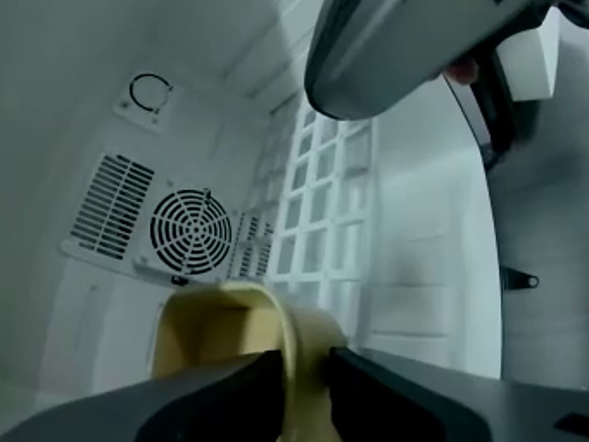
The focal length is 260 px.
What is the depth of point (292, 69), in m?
0.25
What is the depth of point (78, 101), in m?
0.18
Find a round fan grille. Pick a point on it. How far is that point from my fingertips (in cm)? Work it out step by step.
Where the fingertips would meet: at (316, 348), depth ≈ 11.0 cm
Round fan grille: at (189, 233), depth ≈ 23.1 cm
Forward = object depth - fingertip depth = 23.1 - 11.0 = 12.1 cm
Right of the fingertips ≈ -11.0 cm
Down from the fingertips ≈ -4.8 cm
Straight-line distance = sqrt(forward^2 + right^2 + down^2) = sqrt(12.1^2 + (-11.0)^2 + (-4.8)^2) = 17.0 cm
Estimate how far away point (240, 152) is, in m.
0.29
